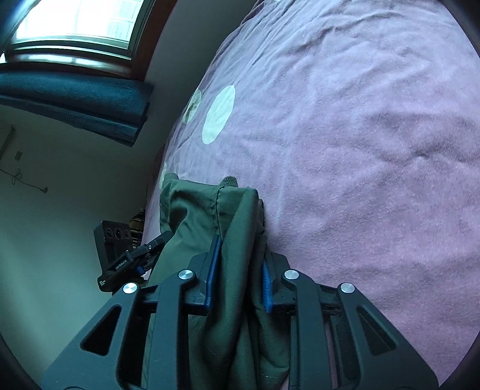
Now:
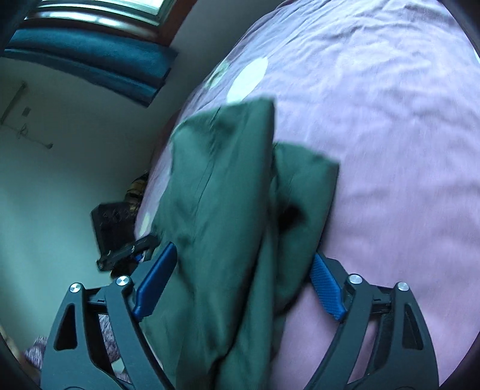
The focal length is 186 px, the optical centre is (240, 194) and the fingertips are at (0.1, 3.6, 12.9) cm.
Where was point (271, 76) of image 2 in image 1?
[240, 109]
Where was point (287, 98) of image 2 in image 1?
[258, 137]
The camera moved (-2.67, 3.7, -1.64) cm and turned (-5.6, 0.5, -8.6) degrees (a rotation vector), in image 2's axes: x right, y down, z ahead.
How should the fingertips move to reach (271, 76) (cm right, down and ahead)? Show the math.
Same point in image 1: (240, 109)
Lens distortion: too large to triangulate
Estimated depth ≈ 20.7 cm
Right of the camera ≈ 4.1 cm
Down from the camera ≈ -15.5 cm
Offset = (right, down, depth) - fingertips = (4.1, -15.5, 20.7) - (0.1, 3.6, 12.9) = (4.0, -19.1, 7.8) cm
Would closing now pinch that exact spot? no
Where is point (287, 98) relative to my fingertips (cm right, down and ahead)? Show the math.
Same point in image 1: (258, 137)
Lens distortion: too large to triangulate
Estimated depth ≈ 17.1 cm
Right of the camera ≈ 4.9 cm
Down from the camera ≈ -10.0 cm
Offset = (right, down, depth) - fingertips = (4.9, -10.0, 17.1) - (0.1, 3.6, 12.9) = (4.8, -13.6, 4.2) cm
Would closing now pinch that exact spot? no
